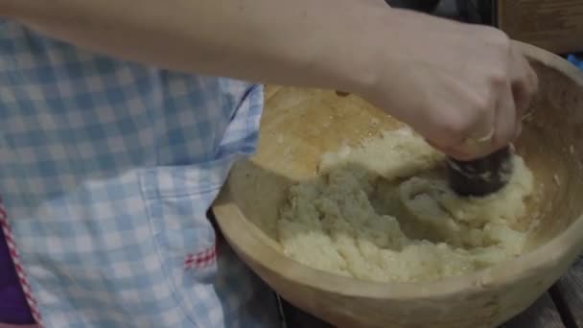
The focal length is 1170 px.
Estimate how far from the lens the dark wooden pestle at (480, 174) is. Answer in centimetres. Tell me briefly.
Maybe 86.2 cm.
